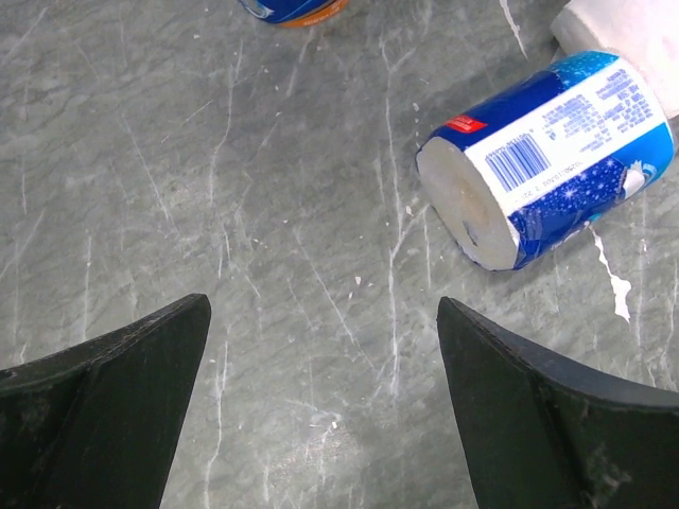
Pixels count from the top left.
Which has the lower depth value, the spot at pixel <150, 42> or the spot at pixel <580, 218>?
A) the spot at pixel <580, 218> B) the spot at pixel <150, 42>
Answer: A
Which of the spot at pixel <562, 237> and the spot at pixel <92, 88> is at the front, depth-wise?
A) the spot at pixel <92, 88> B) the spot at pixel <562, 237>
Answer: B
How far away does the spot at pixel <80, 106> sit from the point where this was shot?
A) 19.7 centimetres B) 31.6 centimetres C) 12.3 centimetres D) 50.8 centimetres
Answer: B
